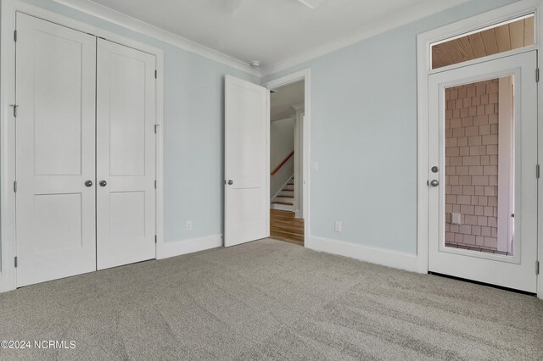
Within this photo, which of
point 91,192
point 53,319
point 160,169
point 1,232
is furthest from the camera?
point 160,169

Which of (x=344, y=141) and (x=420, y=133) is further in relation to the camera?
(x=344, y=141)

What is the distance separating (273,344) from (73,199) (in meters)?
2.20

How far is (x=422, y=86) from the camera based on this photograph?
2.61 metres

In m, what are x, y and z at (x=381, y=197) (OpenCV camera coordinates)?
(1.16, 0.17, 2.89)

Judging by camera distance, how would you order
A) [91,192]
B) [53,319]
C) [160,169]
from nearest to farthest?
[53,319] < [91,192] < [160,169]

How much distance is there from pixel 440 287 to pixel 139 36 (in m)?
3.77

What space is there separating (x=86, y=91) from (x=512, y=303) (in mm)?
3901

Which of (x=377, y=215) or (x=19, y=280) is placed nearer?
(x=19, y=280)

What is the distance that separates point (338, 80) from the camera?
3.24 m

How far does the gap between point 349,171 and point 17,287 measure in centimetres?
324

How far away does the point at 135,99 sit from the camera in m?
2.88

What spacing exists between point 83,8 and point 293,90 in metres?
3.46

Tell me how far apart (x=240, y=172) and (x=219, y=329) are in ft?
7.71

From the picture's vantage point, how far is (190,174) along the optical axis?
336 centimetres

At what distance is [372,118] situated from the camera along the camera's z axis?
116 inches

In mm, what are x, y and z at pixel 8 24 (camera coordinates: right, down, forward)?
(-2099, -1241, 2189)

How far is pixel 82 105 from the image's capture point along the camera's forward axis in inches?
100

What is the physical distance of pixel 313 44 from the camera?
3.37 m

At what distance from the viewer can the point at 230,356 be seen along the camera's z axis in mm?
1386

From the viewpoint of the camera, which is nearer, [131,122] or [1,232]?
[1,232]

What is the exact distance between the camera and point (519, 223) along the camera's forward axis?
2162 millimetres

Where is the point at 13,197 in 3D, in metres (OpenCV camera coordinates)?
(-2.09, 0.13, 2.23)
